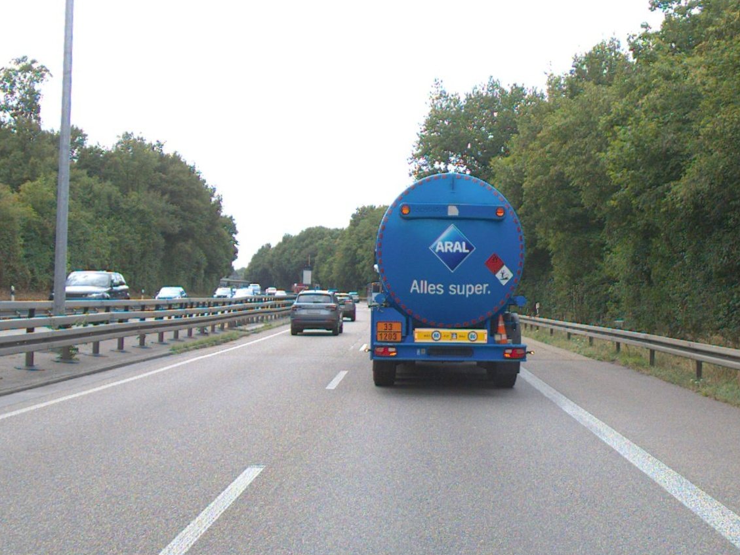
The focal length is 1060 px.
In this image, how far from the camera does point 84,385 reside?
18.2 metres

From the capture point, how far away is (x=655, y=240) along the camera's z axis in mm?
35531

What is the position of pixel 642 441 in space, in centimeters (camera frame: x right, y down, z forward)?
(301, 173, 1149)

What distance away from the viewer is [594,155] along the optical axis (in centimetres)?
3724

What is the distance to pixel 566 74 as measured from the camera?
52.3 meters

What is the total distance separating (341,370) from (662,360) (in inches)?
303

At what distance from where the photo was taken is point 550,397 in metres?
16.5

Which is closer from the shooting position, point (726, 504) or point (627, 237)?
point (726, 504)

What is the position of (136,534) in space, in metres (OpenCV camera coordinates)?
(-1.48, 1.57, 6.91)

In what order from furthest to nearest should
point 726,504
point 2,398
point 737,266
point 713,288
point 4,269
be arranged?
point 4,269 > point 713,288 > point 737,266 > point 2,398 > point 726,504

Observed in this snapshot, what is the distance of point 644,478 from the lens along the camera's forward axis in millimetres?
9030

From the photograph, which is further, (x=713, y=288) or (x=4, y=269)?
(x=4, y=269)

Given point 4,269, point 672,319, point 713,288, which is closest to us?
point 713,288

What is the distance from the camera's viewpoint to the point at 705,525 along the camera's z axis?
716 centimetres

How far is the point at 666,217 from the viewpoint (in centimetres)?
3280

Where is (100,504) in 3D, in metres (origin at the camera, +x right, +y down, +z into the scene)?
(-1.96, 1.58, 7.92)

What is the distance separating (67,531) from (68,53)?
17835mm

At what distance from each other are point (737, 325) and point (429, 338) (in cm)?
1255

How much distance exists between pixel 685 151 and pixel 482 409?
13440 mm

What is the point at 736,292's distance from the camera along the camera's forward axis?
26.0 metres

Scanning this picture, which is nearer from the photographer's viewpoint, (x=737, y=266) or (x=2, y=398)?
(x=2, y=398)

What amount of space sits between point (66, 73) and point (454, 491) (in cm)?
1739

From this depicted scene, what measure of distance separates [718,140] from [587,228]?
23.4m
